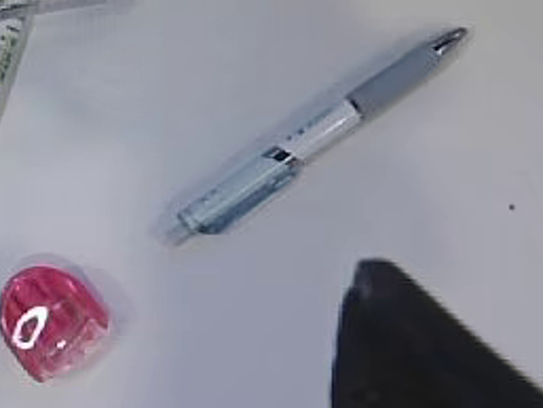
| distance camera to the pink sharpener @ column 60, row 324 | 16 in |
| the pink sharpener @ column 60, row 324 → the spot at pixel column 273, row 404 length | 3 in |
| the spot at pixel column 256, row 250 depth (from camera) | 17 in |
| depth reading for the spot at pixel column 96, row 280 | 17 in |
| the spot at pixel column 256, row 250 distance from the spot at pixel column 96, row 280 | 3 in |
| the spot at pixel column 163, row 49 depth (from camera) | 17 in |
